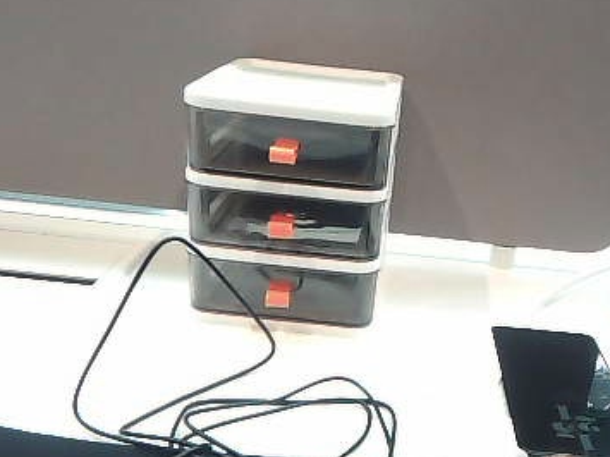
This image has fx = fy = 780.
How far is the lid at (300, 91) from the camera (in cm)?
51.2
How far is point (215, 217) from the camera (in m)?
0.517
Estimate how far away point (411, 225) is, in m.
0.681
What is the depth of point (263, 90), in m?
0.512
